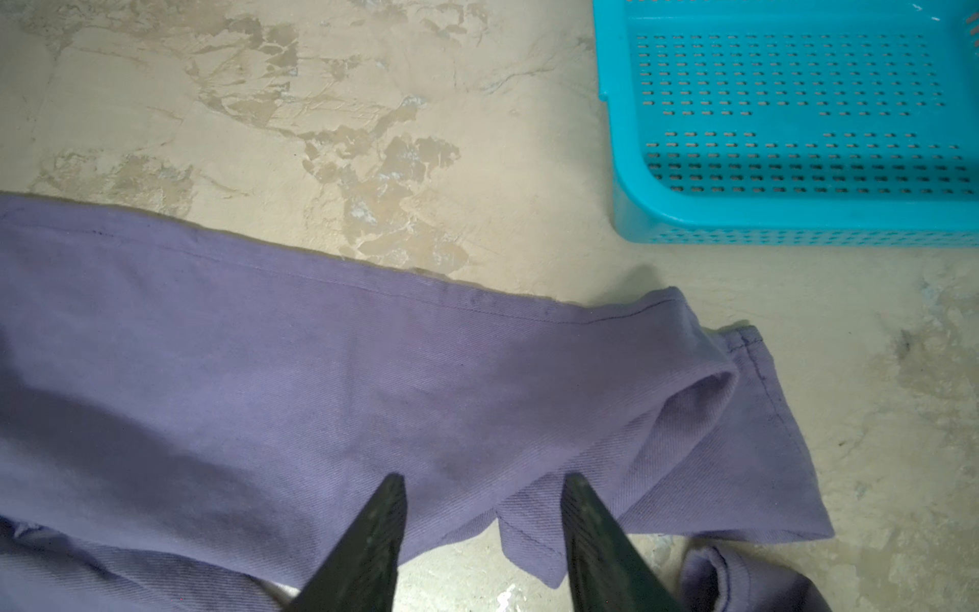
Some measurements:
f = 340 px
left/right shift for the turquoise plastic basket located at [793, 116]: 246 mm to the right
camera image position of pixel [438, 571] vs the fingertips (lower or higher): lower
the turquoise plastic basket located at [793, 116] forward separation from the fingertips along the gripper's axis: 248 mm
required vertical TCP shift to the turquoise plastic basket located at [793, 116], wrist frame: 90 mm up
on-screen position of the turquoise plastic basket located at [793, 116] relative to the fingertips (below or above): above
